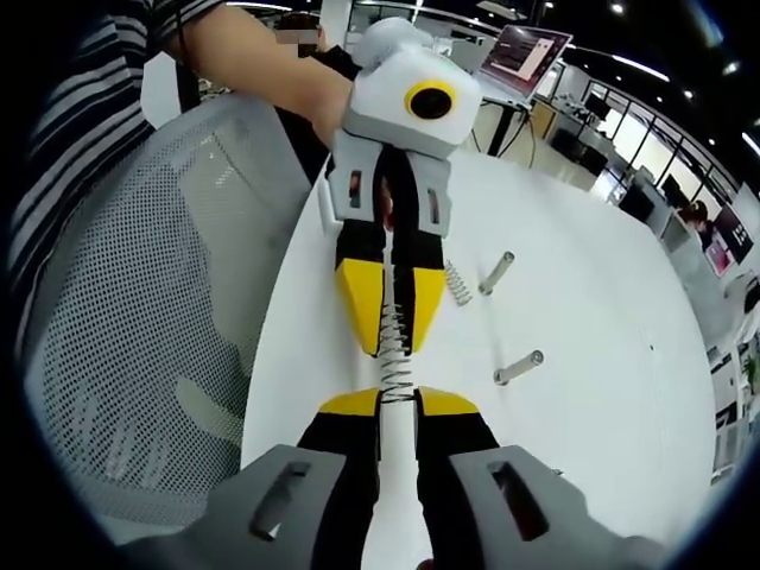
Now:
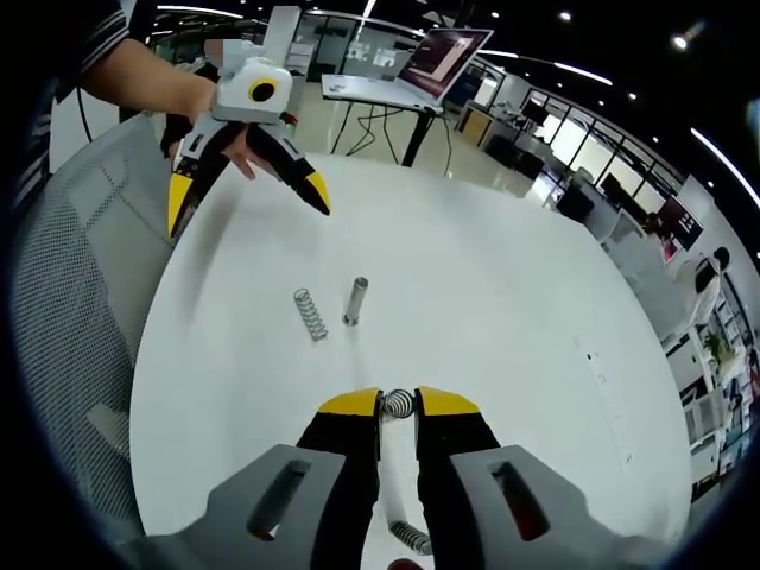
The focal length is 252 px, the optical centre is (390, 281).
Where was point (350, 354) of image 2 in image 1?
[490, 320]
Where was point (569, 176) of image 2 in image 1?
[631, 174]
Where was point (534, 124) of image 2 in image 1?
[597, 118]
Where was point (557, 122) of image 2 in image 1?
[618, 117]
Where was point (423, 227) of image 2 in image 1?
[527, 217]
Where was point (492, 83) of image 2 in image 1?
[553, 74]
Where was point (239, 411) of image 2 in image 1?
[396, 369]
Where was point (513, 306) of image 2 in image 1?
[599, 294]
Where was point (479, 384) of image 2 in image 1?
[578, 354]
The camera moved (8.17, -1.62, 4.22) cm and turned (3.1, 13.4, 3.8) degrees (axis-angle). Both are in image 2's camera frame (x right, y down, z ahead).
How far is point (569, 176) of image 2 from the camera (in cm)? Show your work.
Match in image 1: (631, 174)
Lens distortion: too large to triangulate
Depth by eye: about 382.2 cm
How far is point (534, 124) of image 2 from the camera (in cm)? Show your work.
Match in image 1: (597, 118)
Lens distortion: too large to triangulate
Depth by eye: about 361.9 cm
